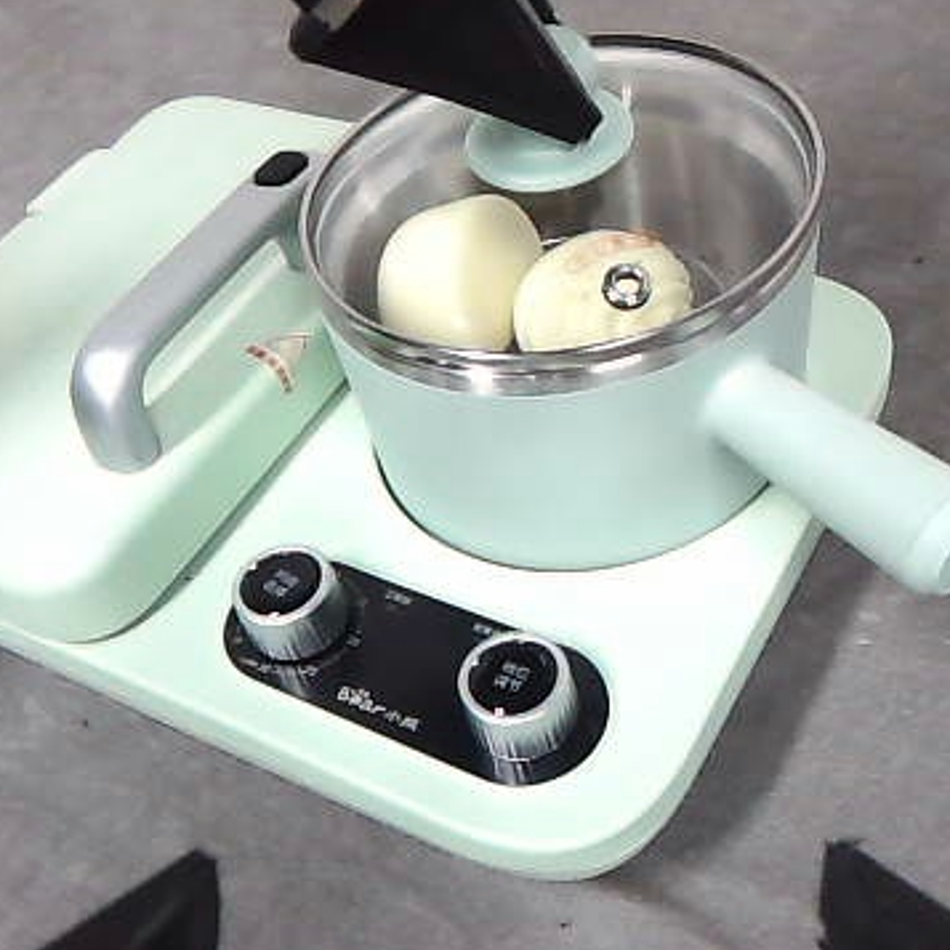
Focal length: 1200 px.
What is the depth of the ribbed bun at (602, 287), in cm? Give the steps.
Physical span ≈ 5.2 cm
Edges: (515, 298), (690, 276)
Span in pixels = √((690 − 515)² + (298 − 276)²) = 176 px
Distance from the camera = focal length × physical span ÷ span in pixels = 1200 × 5.2 ÷ 176 = 35.5 cm
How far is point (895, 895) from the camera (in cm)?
10.9
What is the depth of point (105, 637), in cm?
39.2
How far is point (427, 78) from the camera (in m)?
0.328
